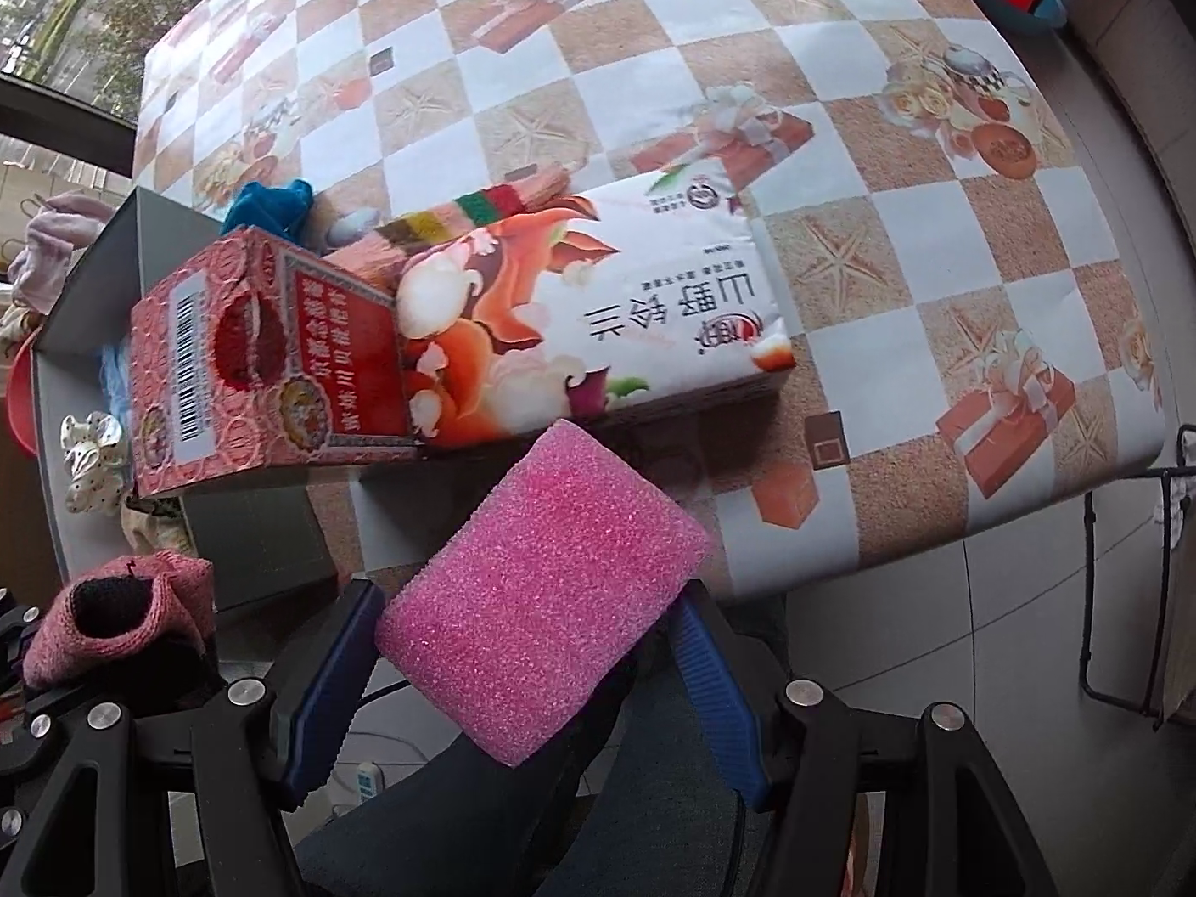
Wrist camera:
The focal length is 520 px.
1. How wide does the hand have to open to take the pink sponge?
0.044m
